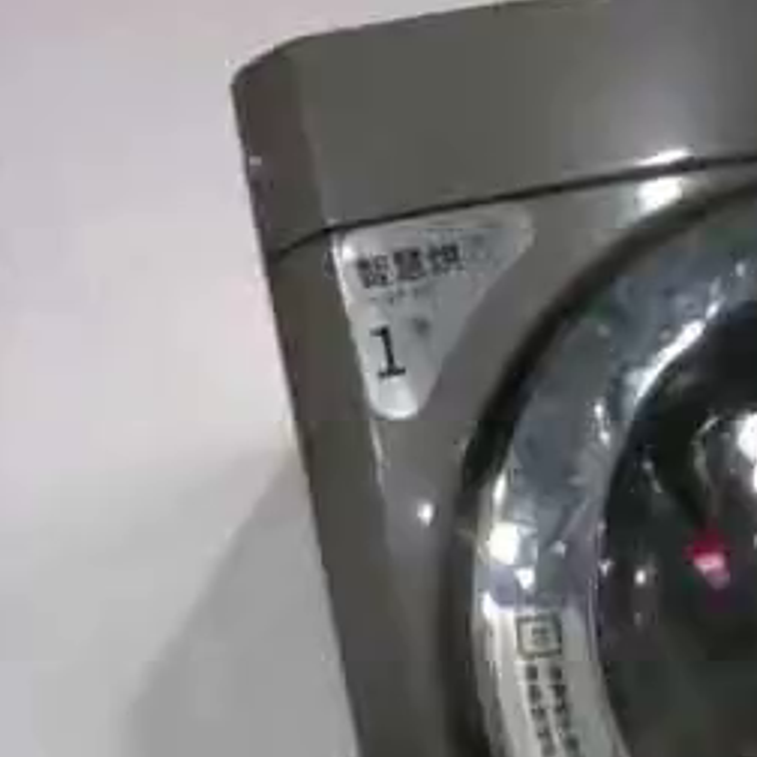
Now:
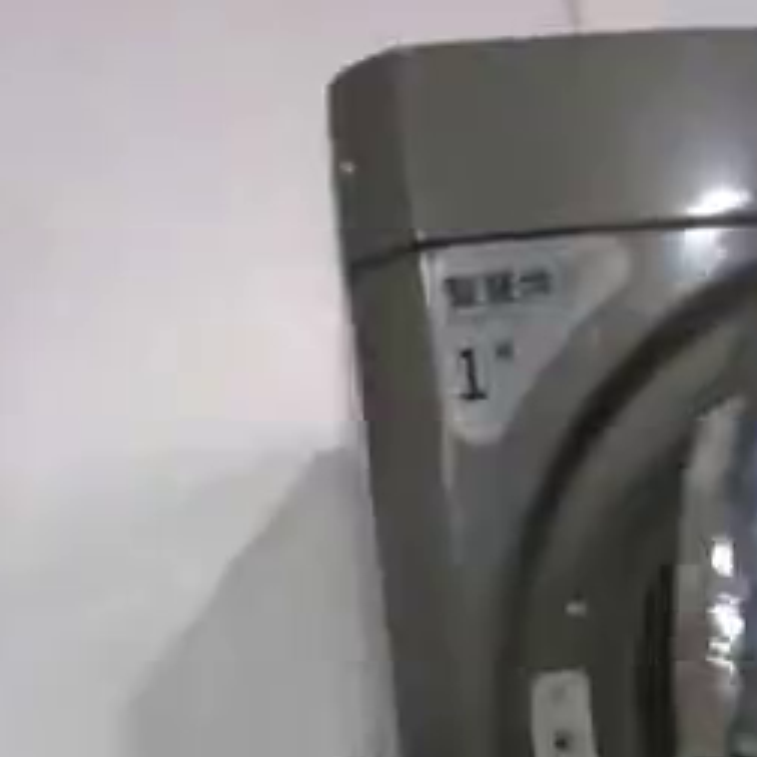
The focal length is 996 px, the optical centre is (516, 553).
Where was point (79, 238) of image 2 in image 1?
[36, 258]
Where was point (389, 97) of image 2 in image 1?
[291, 89]
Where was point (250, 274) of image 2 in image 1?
[208, 277]
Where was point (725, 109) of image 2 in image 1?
[620, 67]
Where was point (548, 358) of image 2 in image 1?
[464, 328]
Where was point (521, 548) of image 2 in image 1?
[454, 515]
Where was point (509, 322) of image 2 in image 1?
[422, 297]
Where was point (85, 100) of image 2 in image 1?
[28, 121]
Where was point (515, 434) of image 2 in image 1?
[436, 406]
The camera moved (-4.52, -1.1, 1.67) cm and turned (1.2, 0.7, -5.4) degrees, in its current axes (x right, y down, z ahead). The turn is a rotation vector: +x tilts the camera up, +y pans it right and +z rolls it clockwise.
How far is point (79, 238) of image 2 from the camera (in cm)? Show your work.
Same point in image 1: (36, 258)
Lens distortion: small
Corrected for the turn = (36, 258) rotated by (-1.2, -0.7, 5.4) degrees = (53, 235)
Parallax in x = 53 - 79 = -26 px
Pixels from centre = 53 - 516 = -463 px
Depth = (focal length * move right - pixels from centre * move ahead) / parallax = (996 * (-4.52) - (-463) * 1.67) / (-26) = (-4501.92 - (-773.21)) / (-26) = -3728.71 / (-26) = 143.4 cm
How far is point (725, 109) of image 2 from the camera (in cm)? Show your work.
Same point in image 1: (620, 67)
Lens distortion: small
Corrected for the turn = (620, 67) rotated by (-1.2, -0.7, 5.4) degrees = (651, 104)
Parallax in x = 651 - 725 = -74 px
Pixels from centre = 651 - 516 = 135 px
Depth = (focal length * move right - pixels from centre * move ahead) / parallax = (996 * (-4.52) - 135 * 1.67) / (-74) = (-4501.92 - 225.45) / (-74) = -4727.37 / (-74) = 63.9 cm
